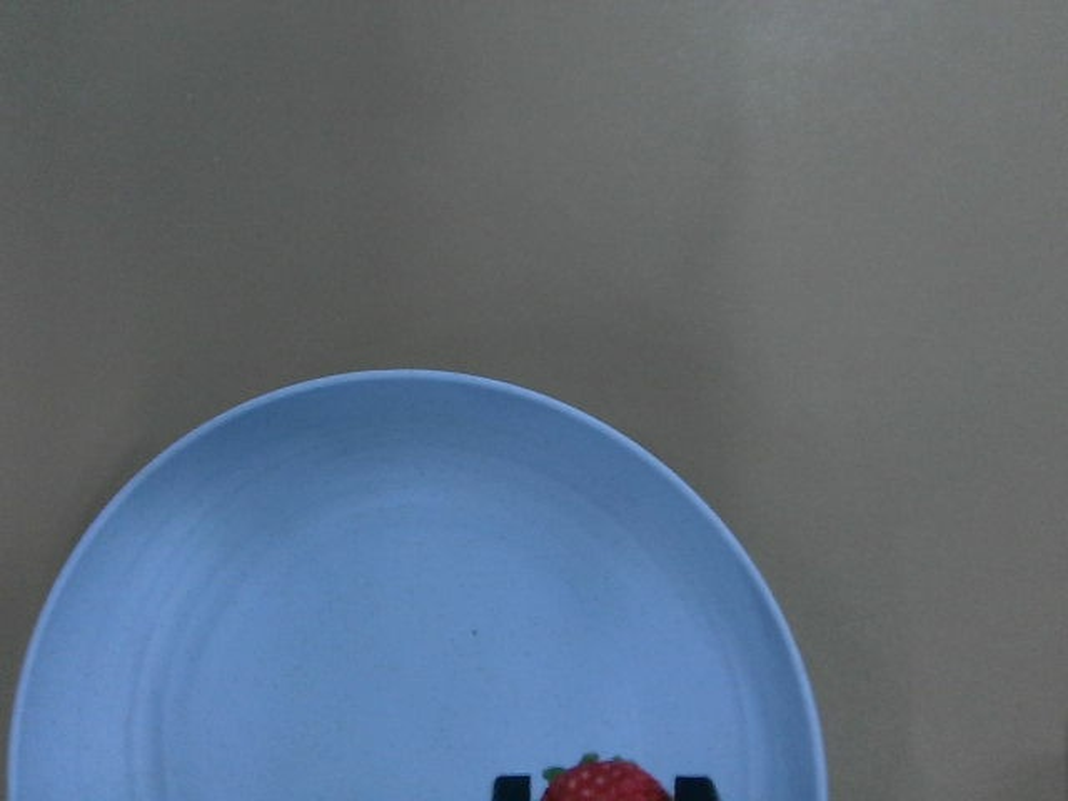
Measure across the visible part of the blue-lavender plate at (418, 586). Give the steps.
Real size ~ 19.8 cm
Edge pixels: (55, 585), (765, 585)
Size in the image = 765 - 55 = 710 px
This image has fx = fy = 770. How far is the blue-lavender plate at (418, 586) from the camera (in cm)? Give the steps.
Depth = focal length * real size / size in the image = 770 * 19.8 / 710 = 21.5 cm
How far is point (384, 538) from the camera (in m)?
0.24
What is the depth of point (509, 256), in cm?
24.5
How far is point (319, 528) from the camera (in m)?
0.24
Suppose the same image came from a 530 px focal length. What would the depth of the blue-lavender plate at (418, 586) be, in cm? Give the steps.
Depth = focal length * real size / size in the image = 530 * 19.8 / 710 = 14.8 cm
